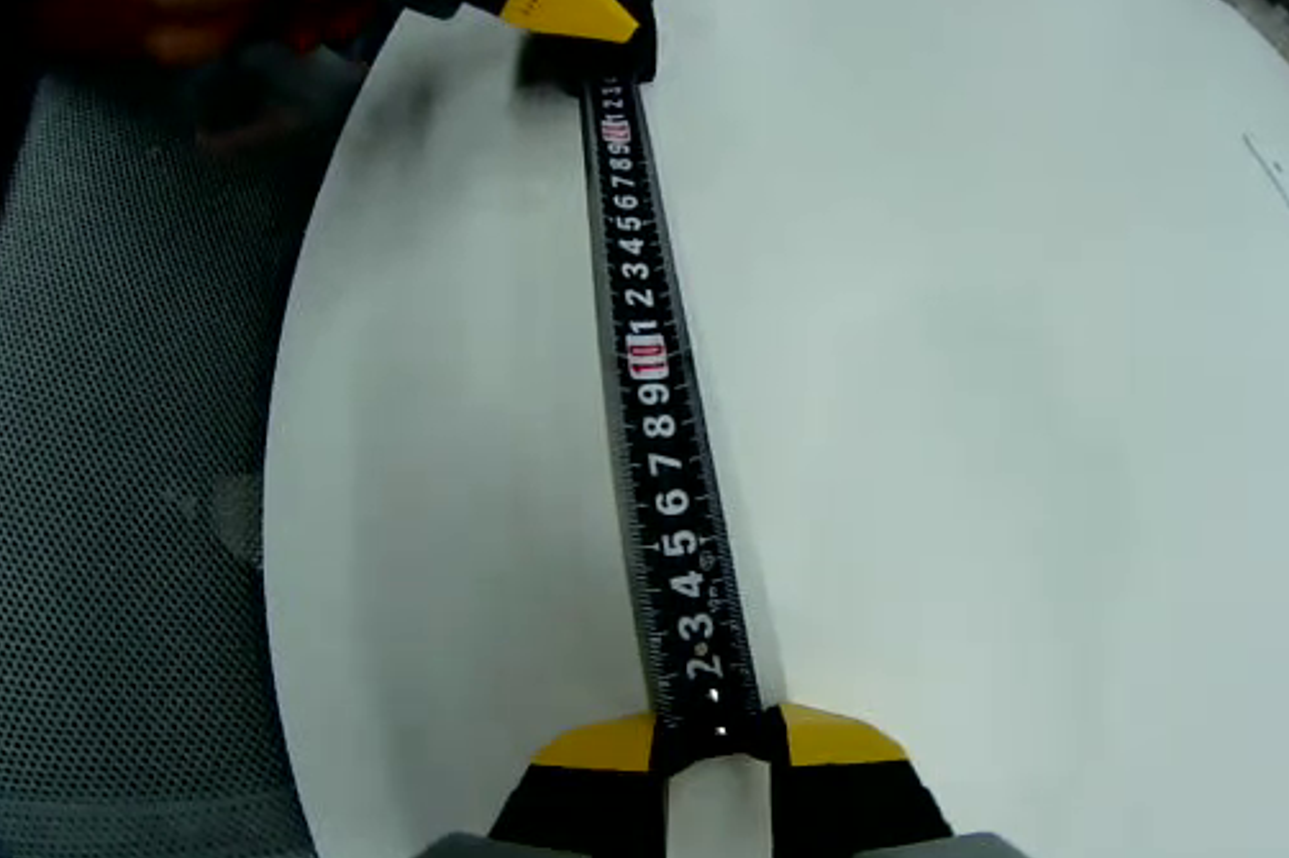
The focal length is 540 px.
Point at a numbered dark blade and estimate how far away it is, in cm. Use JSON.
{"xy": [677, 551], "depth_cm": 12.3}
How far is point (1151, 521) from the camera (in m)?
0.136
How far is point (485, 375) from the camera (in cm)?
15.6
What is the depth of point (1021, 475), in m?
0.142
